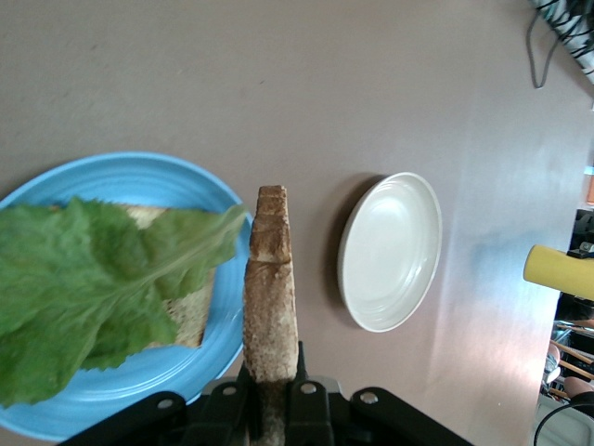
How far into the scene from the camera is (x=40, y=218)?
0.659ft

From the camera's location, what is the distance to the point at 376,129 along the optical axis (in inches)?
16.48

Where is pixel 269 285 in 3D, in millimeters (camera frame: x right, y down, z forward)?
(-10, 20, 122)

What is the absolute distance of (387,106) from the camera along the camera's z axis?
426 mm

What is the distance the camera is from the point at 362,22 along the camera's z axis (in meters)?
0.377

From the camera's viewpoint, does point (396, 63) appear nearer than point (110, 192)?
No

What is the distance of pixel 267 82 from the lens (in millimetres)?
314

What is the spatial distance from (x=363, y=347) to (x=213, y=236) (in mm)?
299

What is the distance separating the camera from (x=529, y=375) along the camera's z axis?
3.482 feet

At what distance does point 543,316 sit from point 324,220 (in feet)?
3.286

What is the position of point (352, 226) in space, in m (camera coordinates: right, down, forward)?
(0.056, -0.001, 0.388)

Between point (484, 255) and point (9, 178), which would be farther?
point (484, 255)

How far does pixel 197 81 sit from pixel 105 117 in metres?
0.074

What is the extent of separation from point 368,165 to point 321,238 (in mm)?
105

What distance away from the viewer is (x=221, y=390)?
0.384 ft

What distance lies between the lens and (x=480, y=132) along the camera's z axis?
0.592 m

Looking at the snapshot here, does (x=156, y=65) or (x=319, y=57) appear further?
(x=319, y=57)
